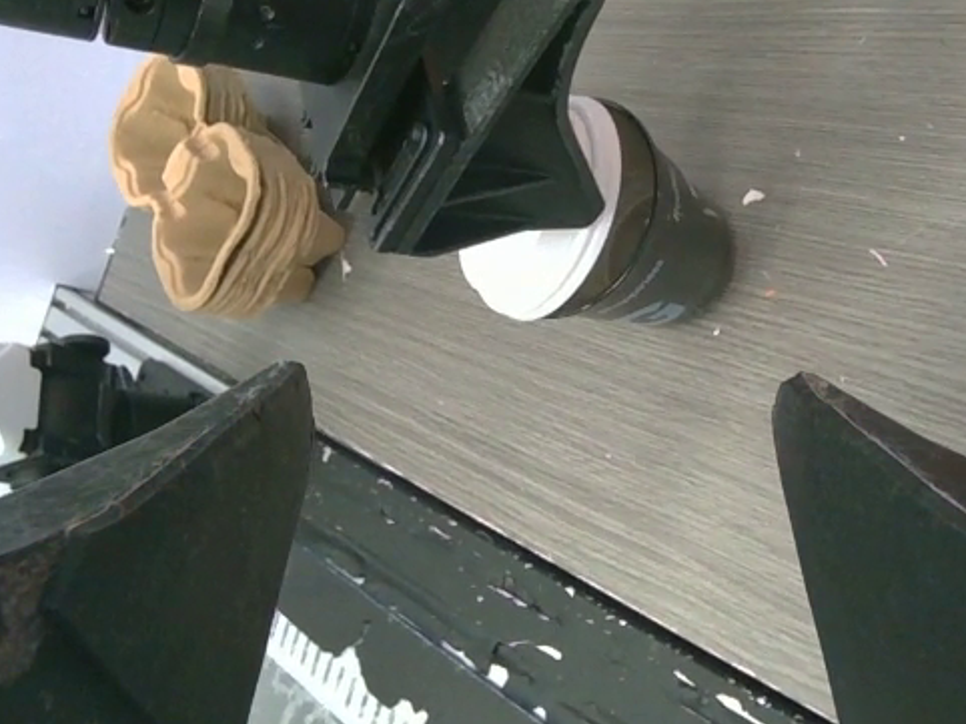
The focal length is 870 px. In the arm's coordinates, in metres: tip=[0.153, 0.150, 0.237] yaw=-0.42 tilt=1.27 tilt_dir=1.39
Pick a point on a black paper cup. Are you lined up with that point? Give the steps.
Black paper cup: at (636, 269)
Going straight down, the gripper lands at: (918, 479)
Gap right in the image: about -0.071 m
Gap up in the image: about 0.076 m
Image right, in the arm's axes = (cos(yaw), sin(yaw)) = (cos(-0.42), sin(-0.42)) = (0.913, -0.408)
Image up, in the arm's axes = (-sin(yaw), cos(yaw)) = (0.408, 0.913)
Move = gap right * image right + gap up * image up = -0.071 * (0.913, -0.408) + 0.076 * (0.408, 0.913) = (-0.034, 0.098) m
Target = tip + move = (0.153, 0.150) + (-0.034, 0.098) = (0.119, 0.248) m
Distance to move = sqrt((-0.034)^2 + 0.098^2) = 0.104 m
Lined up (within 0.02 m)? 0.104 >= 0.02, so no
